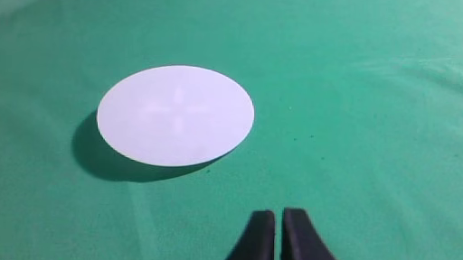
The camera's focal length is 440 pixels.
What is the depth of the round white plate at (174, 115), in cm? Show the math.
Physical span ≈ 11.9 cm
Opposite edges: (97, 116), (254, 116)
Apparent span = 254 − 97 = 157 px
Depth = focal length × physical span ÷ apparent span = 440 × 11.9 ÷ 157 = 33.4 cm
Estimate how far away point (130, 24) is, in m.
0.475
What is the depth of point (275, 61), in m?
0.409
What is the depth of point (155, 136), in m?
0.325
